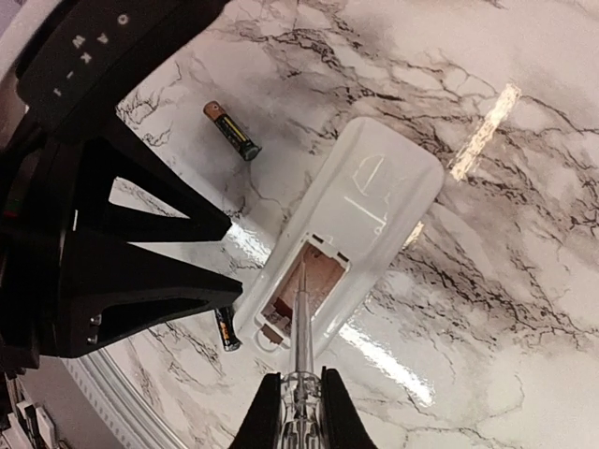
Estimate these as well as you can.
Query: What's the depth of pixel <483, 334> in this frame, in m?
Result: Approximately 0.129 m.
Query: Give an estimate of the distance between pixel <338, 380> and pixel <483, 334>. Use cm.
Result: Approximately 9.1 cm.
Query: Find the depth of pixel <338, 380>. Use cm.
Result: Approximately 8.3 cm.
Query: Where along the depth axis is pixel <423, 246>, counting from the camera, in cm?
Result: Approximately 13.9 cm.
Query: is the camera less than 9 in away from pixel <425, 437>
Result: Yes.
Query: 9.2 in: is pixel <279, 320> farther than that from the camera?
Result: No.
